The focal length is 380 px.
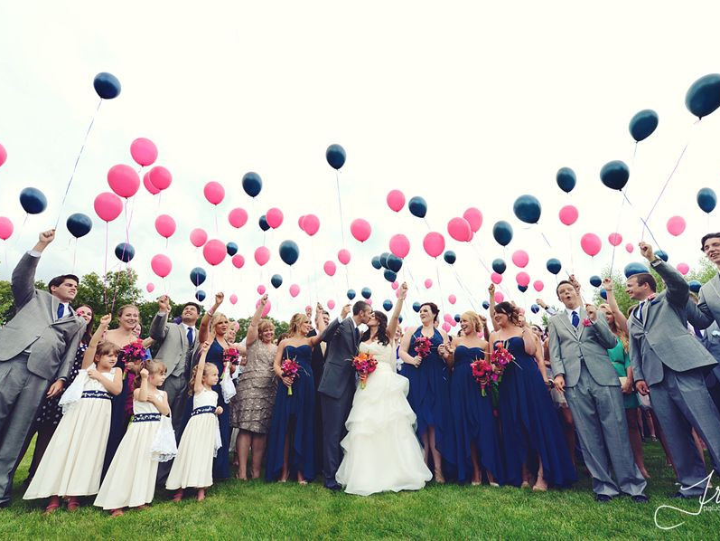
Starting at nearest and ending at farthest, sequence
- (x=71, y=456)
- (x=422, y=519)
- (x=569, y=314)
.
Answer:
(x=422, y=519) < (x=71, y=456) < (x=569, y=314)

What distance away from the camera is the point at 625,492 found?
441 centimetres

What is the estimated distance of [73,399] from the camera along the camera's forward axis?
4.55 m

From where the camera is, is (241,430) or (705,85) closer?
(705,85)

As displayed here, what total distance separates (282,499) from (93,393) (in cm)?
260

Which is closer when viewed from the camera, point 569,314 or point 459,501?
point 459,501

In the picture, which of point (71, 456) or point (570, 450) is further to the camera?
point (570, 450)

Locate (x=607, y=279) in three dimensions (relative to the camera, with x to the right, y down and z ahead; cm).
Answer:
(308, 12, 469)

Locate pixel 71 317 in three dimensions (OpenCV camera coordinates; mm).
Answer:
(-3794, 618, 5192)

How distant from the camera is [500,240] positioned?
7.38 meters

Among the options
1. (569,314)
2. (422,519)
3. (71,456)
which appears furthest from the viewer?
(569,314)

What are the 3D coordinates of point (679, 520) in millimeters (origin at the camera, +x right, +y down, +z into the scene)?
(3029, 2366, 3546)

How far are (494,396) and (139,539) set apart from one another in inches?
175

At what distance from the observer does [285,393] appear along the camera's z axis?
5.89m

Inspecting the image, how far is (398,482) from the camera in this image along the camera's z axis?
496 centimetres

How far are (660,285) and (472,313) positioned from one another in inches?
1058

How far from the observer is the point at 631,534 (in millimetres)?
3323

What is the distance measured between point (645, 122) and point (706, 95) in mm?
666

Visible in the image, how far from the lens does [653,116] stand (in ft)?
16.3

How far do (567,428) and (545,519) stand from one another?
2727 mm

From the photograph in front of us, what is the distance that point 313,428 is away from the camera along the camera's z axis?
587 centimetres

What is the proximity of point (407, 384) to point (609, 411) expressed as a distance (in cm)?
262

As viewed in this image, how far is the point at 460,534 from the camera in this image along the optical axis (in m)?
3.43
